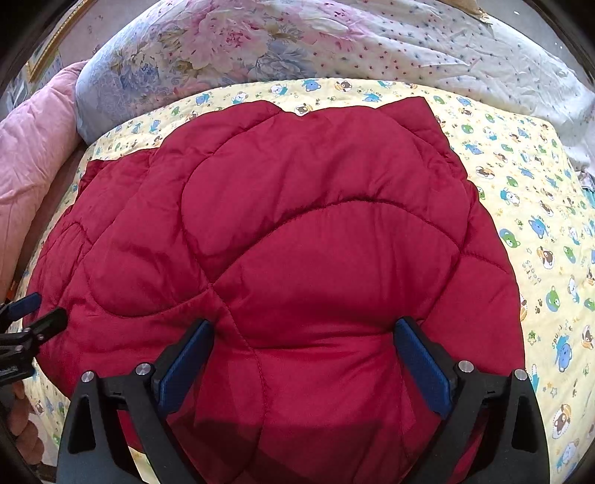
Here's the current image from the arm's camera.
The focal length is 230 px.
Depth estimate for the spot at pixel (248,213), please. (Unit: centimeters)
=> 10.3 centimeters
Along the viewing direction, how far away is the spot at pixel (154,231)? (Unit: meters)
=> 0.103 meters
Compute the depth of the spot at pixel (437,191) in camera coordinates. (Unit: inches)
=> 4.3 inches
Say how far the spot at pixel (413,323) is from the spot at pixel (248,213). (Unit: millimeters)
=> 91 millimeters
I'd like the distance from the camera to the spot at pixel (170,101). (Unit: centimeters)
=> 38.6 centimeters
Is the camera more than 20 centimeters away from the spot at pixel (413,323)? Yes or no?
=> No
